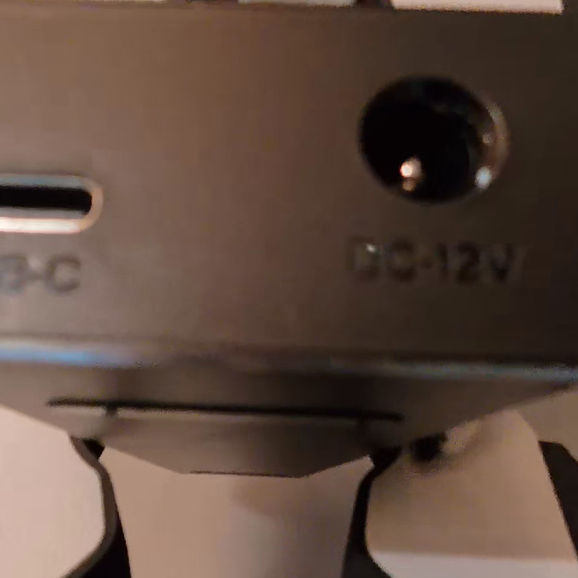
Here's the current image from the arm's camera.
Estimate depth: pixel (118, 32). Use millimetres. 36 mm
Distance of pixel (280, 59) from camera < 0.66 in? No
